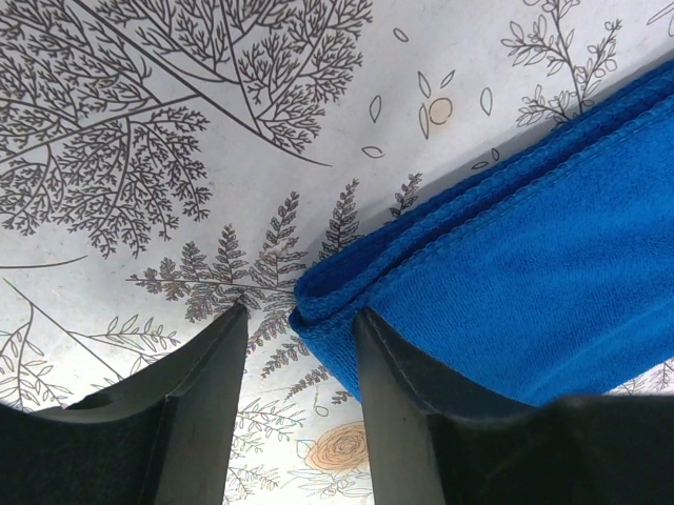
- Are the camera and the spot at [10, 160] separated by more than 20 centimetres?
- No
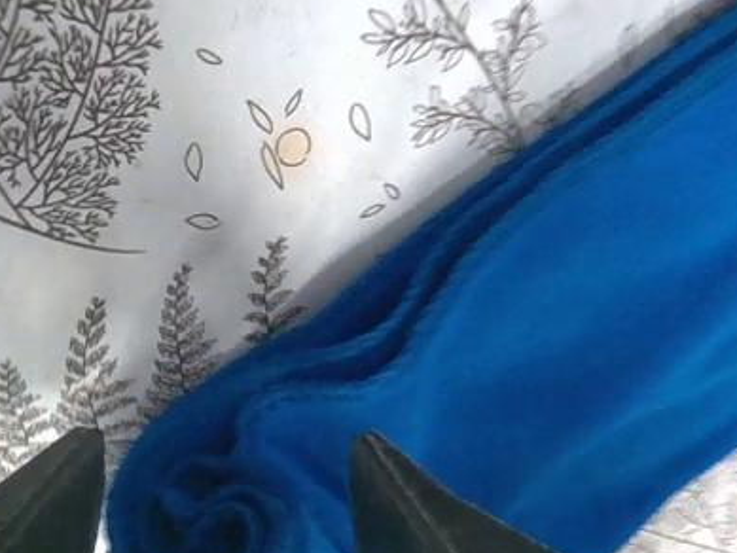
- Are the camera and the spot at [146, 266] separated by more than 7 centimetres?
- Yes
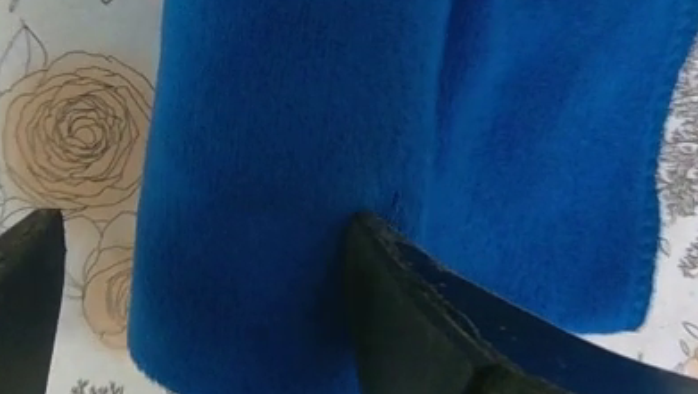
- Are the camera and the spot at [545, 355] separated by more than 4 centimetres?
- Yes
